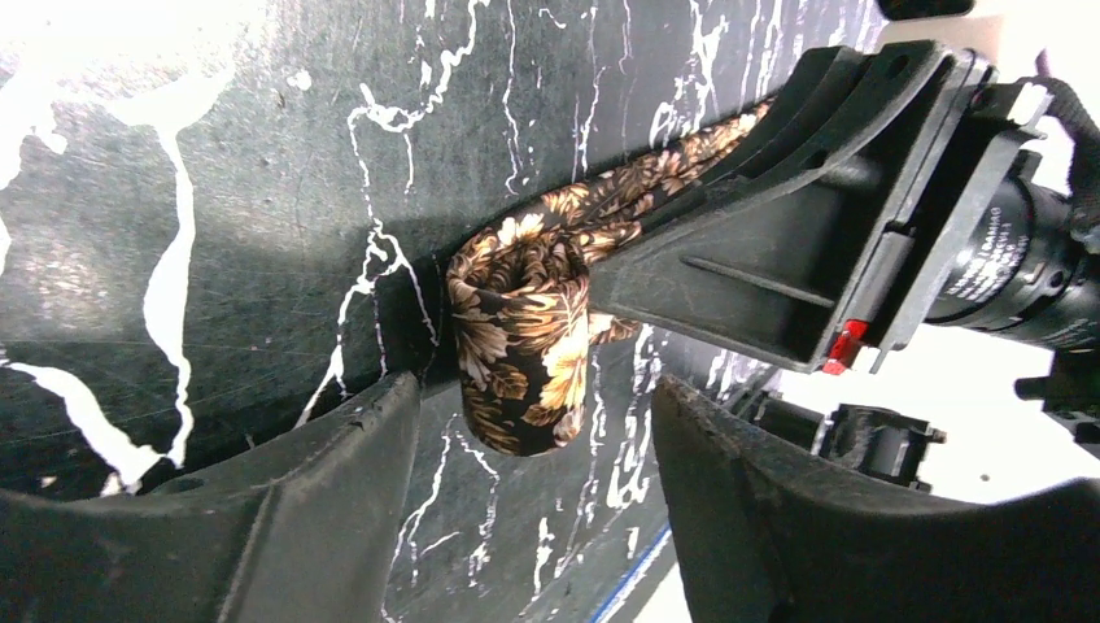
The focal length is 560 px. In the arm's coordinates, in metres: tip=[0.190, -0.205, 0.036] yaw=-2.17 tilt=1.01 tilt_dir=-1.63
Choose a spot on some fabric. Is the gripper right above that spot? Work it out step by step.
Fabric: pixel (528, 330)
Where the gripper would land: (530, 383)
Gap right in the picture ≈ -0.010 m
Gap up in the picture ≈ 0.022 m
Picture right, in the arm's axes = (cos(yaw), sin(yaw)) = (cos(-2.17), sin(-2.17)) = (-0.564, -0.826)
Picture up, in the arm's axes = (-sin(yaw), cos(yaw)) = (0.826, -0.564)
Move = gap right × picture right + gap up × picture up = -0.010 × (-0.564, -0.826) + 0.022 × (0.826, -0.564) = (0.024, -0.004) m
New position = tip + move = (0.190, -0.205) + (0.024, -0.004) = (0.214, -0.209) m
Distance to move = √(0.024² + (-0.004)²) = 0.024 m
Lined up (within 0.02 m)? 0.024 ≥ 0.02, so no
